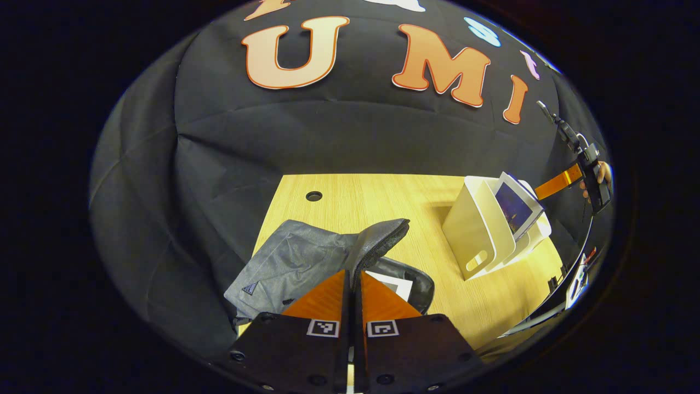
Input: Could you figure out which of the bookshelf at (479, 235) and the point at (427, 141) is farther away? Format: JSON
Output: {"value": "point at (427, 141)"}
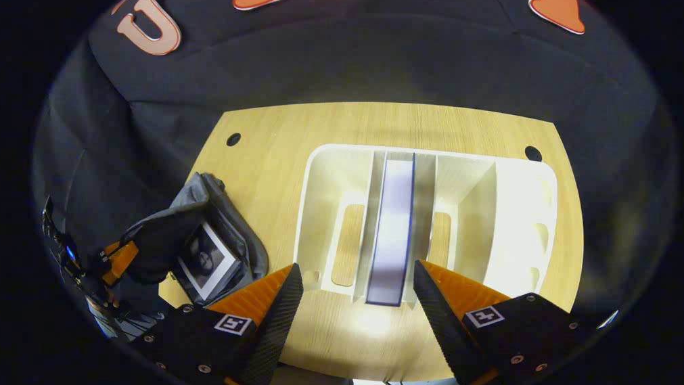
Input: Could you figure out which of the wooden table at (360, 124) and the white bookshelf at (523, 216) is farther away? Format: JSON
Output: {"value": "wooden table"}
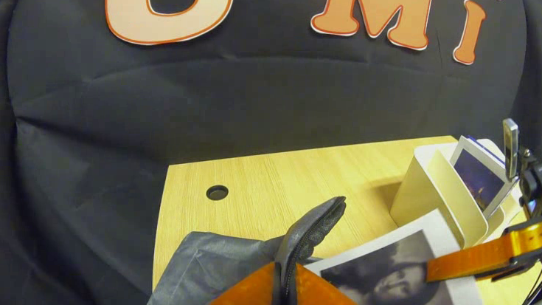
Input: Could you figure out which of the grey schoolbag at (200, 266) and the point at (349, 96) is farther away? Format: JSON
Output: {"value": "point at (349, 96)"}
